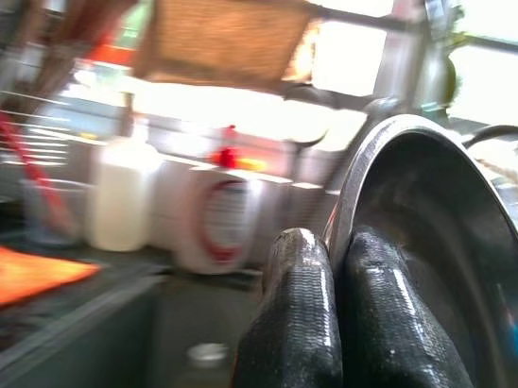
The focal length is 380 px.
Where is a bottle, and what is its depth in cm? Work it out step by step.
Position in the image: (125, 165)
Edges: (113, 250), (130, 137)
Span in the image = sqrt((130 - 113)^2 + (250 - 137)^2) = 114 px
Physical span: about 14.5 cm
Depth = focal length * physical span / span in the image = 380 * 14.5 / 114 = 48.3 cm
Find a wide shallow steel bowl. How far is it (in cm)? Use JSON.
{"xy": [414, 186], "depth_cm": 18.1}
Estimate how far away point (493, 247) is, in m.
0.20
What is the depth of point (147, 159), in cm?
48.4
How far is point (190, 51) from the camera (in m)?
0.48
